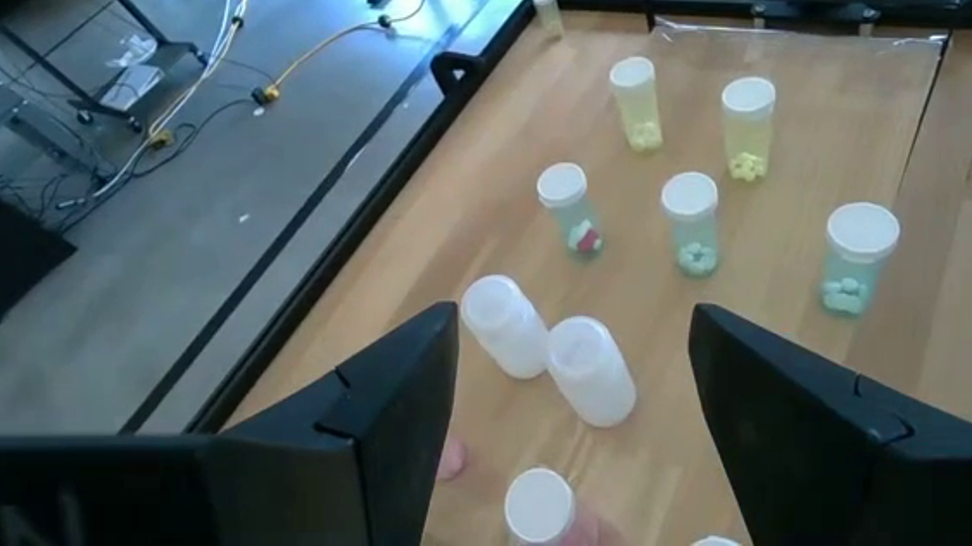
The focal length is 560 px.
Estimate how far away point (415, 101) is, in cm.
227.2
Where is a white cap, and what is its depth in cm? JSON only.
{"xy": [865, 228], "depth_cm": 23.2}
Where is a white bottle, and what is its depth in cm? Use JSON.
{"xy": [501, 315], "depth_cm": 26.7}
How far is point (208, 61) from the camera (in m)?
3.122
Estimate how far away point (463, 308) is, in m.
0.274
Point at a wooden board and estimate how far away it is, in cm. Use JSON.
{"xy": [467, 227], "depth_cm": 58.8}
